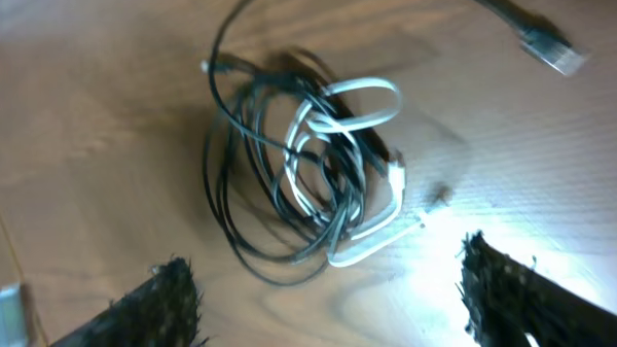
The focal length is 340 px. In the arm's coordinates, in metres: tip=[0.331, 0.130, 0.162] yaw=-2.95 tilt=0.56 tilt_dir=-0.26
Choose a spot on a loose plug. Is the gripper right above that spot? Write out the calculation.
Loose plug: at (542, 40)
Where the gripper would land: (435, 168)
Offset right in the picture ≈ 0.055 m
Offset up in the picture ≈ 0.085 m
Picture right, in the arm's axes = (cos(yaw), sin(yaw)) = (cos(-2.95), sin(-2.95)) = (-0.982, -0.190)
Picture up, in the arm's axes = (-sin(yaw), cos(yaw)) = (0.190, -0.982)
Move = offset right · picture right + offset up · picture up = 0.055 · (-0.982, -0.190) + 0.085 · (0.190, -0.982) = (-0.038, -0.094) m
Goal = tip + move = (0.331, 0.130) + (-0.038, -0.094) = (0.293, 0.036) m
Length of the move = √((-0.038)² + (-0.094)²) = 0.101 m
Lined up (within 0.02 m)? 0.101 ≥ 0.02, so no
